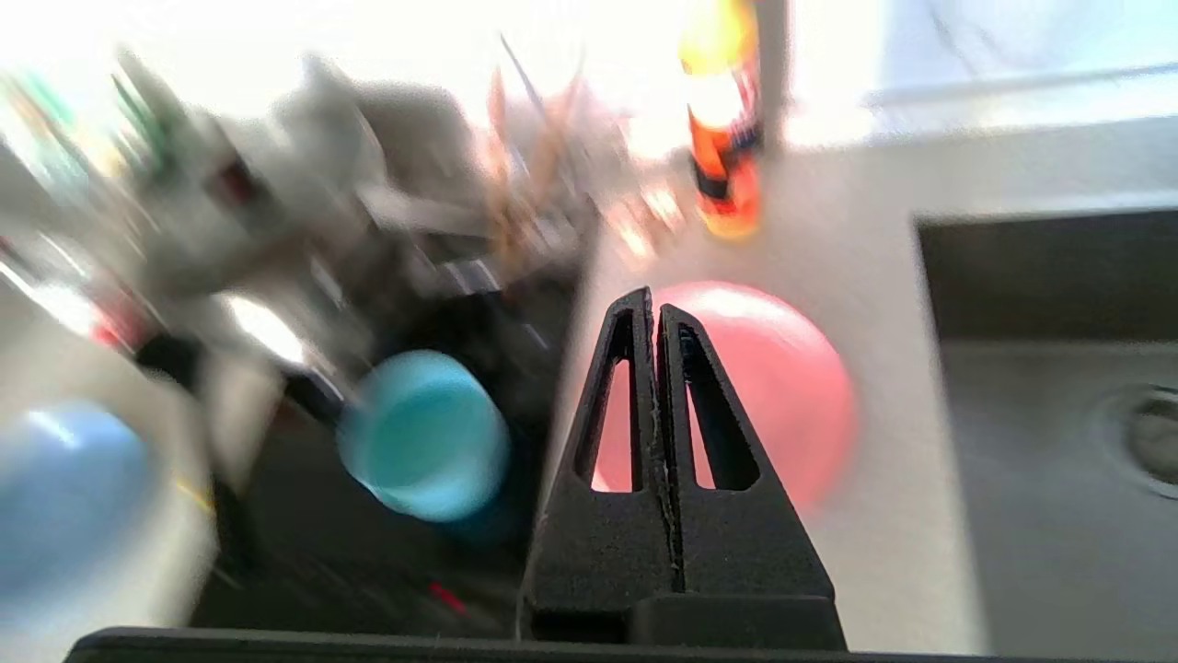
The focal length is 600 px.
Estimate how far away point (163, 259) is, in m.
0.48
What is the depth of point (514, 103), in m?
0.61
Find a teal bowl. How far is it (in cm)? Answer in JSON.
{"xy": [423, 436], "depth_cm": 48.7}
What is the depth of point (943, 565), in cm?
37.4
